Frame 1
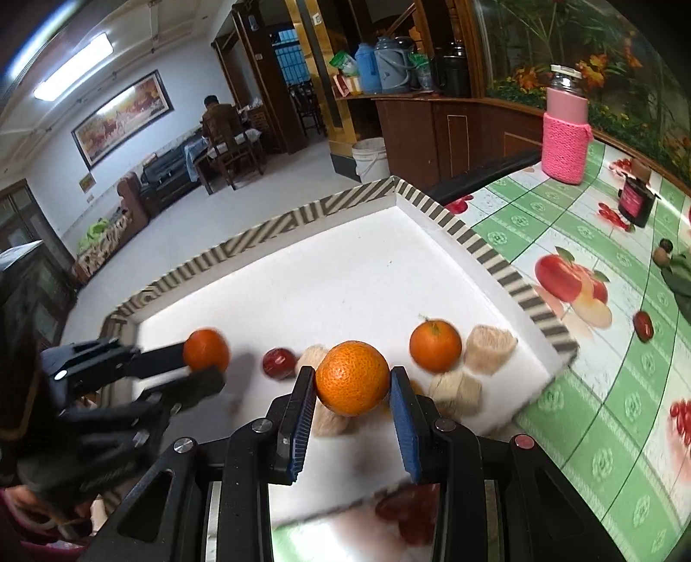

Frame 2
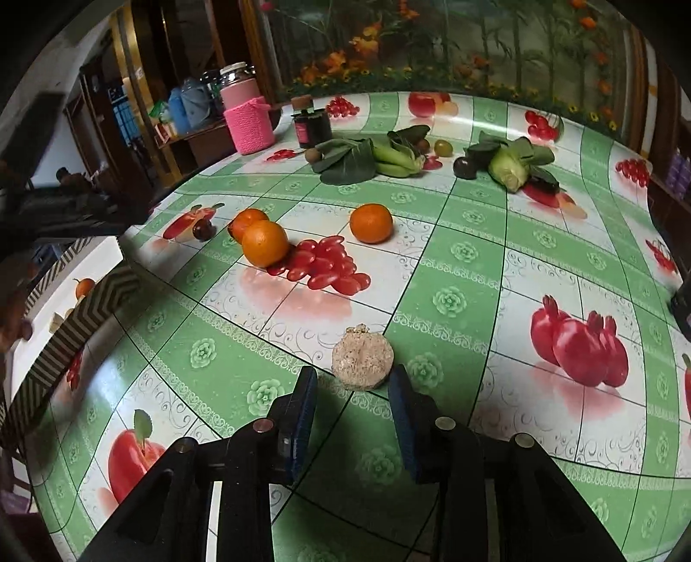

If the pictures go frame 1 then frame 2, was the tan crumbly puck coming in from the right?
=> yes
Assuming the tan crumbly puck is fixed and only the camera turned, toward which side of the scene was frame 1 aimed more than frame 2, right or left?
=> left
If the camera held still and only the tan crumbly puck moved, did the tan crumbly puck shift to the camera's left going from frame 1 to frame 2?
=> yes
